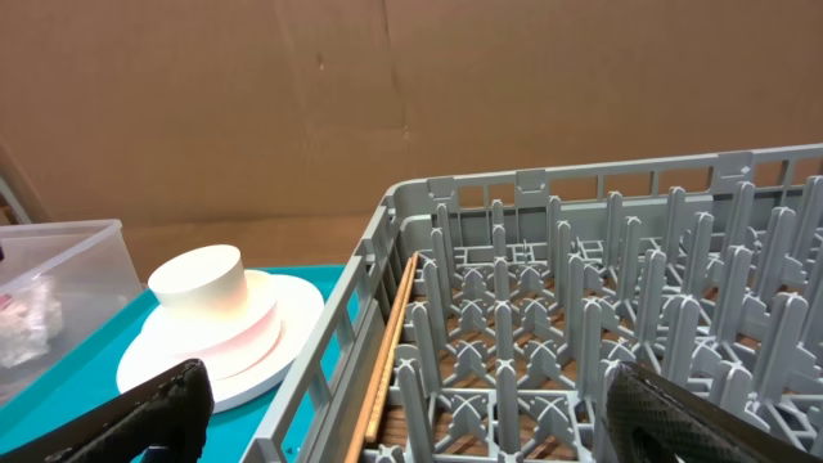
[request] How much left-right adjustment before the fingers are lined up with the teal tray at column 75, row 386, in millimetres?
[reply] left by 312 mm
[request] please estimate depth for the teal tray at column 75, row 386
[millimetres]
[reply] around 386 mm
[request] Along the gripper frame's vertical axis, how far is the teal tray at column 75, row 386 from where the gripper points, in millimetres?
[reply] down by 222 mm
